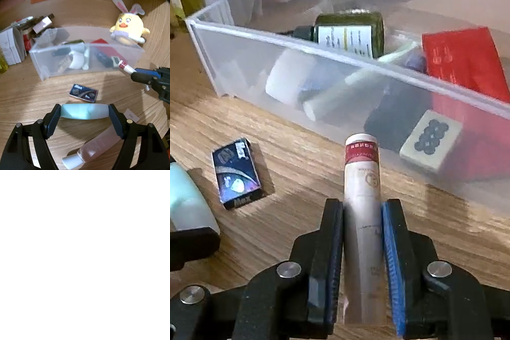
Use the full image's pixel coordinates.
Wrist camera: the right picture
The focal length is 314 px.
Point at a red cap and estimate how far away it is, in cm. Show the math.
Pixel: (362, 150)
Endpoints: (345, 149), (377, 149)
Apparent span = 377 - 345 = 32 px
True span ≈ 1.4 cm
Distance = focal length * true span / apparent span = 314 * 1.4 / 32 = 13.7 cm
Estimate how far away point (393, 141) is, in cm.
16.6
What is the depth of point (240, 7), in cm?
23.6
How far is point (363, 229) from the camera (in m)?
0.11
